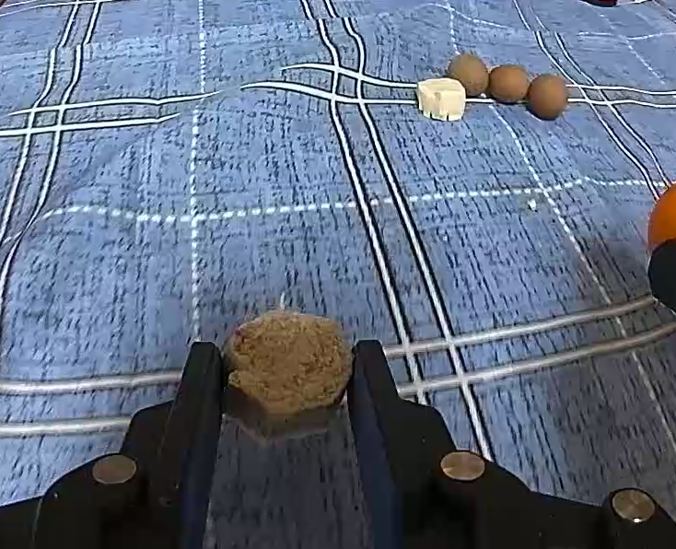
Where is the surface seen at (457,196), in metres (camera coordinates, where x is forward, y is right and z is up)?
(0.240, 0.052, 0.033)

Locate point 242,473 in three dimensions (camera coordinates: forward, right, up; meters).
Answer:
(0.158, -0.027, -0.059)

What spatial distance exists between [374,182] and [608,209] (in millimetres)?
113

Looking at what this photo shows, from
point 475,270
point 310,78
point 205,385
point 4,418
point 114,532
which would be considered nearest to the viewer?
point 114,532

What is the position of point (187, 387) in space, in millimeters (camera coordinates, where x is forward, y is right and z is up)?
(103, -28, -22)

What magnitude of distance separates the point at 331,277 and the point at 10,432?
0.123 m

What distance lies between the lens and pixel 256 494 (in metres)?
0.154

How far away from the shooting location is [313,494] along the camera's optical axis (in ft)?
0.514

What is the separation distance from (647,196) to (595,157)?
3.6 cm

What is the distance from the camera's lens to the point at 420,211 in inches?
9.14

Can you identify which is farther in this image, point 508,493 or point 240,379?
point 240,379

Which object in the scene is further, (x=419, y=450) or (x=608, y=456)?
(x=608, y=456)

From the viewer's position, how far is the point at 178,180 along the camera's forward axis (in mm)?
225

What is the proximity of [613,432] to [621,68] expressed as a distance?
275 mm

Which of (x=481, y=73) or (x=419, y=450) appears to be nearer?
(x=419, y=450)

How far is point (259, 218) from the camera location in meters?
0.221

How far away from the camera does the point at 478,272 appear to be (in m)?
0.215

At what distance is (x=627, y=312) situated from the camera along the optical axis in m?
0.208

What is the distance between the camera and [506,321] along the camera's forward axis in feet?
0.661

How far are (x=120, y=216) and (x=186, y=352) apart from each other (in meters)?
0.064

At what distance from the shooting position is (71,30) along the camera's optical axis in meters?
0.303

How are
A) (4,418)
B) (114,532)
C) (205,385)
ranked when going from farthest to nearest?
(4,418)
(205,385)
(114,532)
